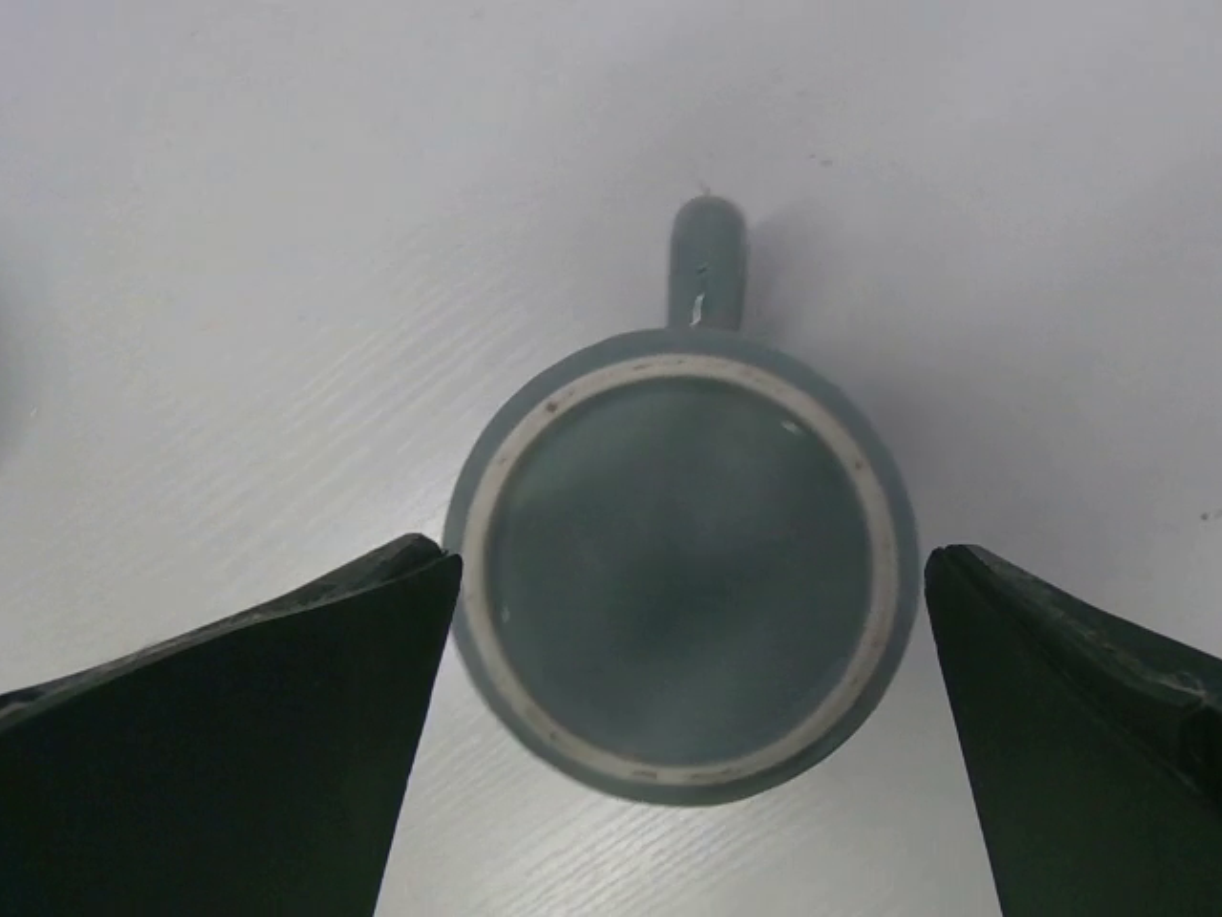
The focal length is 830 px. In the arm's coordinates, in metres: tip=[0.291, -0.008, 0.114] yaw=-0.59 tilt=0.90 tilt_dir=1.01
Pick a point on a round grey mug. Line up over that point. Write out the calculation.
Round grey mug: pixel (678, 520)
Where the gripper would land: (695, 543)
Offset right in the picture ≈ -0.003 m
Offset up in the picture ≈ 0.005 m
Picture right, in the arm's axes = (cos(yaw), sin(yaw)) = (cos(-0.59), sin(-0.59)) = (0.831, -0.556)
Picture up, in the arm's axes = (-sin(yaw), cos(yaw)) = (0.556, 0.831)
Move = offset right × picture right + offset up × picture up = -0.003 × (0.831, -0.556) + 0.005 × (0.556, 0.831) = (0.000, 0.006) m
New position = tip + move = (0.291, -0.008) + (0.000, 0.006) = (0.291, -0.002) m
Distance to move = √(0.000² + 0.006²) = 0.006 m
Already lined up (within 0.02 m)? 0.006 < 0.02, so yes
